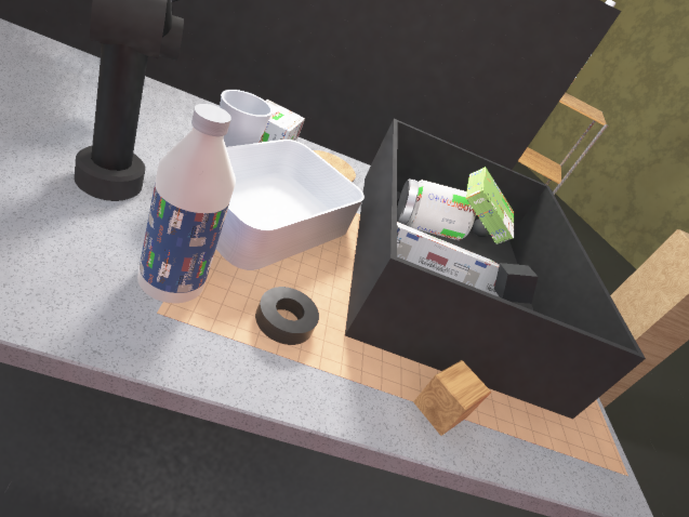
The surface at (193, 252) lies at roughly 44.2 centimetres from the camera.
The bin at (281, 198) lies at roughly 69.6 centimetres from the camera.
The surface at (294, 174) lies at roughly 74.9 centimetres from the camera.
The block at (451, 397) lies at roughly 46.7 centimetres from the camera.
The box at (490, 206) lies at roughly 65.4 centimetres from the camera.
